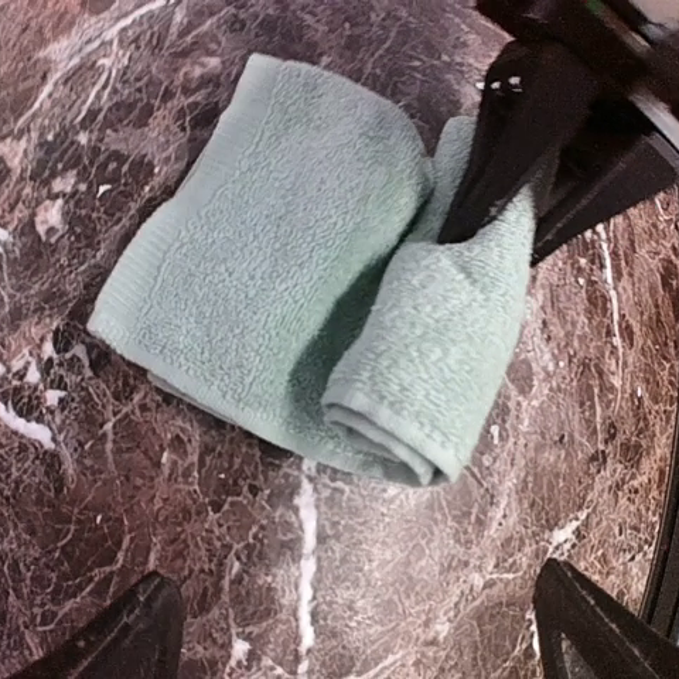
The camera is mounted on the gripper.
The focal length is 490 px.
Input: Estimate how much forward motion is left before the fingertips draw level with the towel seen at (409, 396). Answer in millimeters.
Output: 48 millimeters
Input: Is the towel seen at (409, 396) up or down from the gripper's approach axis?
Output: up
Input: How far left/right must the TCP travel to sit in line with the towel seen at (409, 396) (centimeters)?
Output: right: 1.3 centimeters
